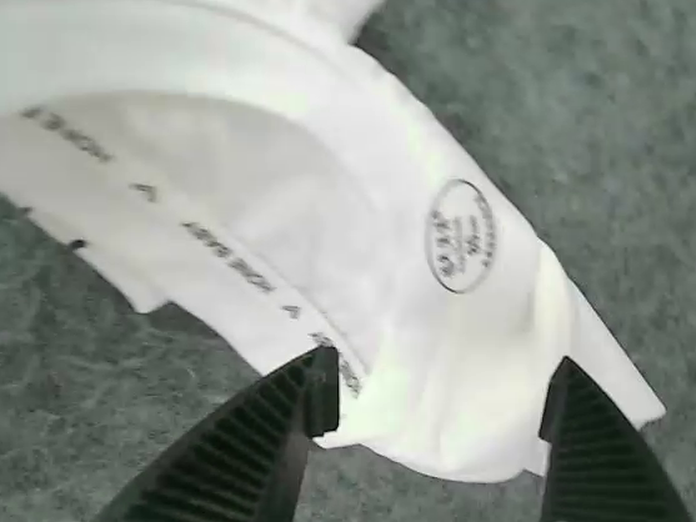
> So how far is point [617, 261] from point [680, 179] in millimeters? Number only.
32
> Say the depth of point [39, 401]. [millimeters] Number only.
196
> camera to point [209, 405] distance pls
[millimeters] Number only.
198
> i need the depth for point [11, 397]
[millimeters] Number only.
195
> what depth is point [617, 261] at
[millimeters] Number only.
186
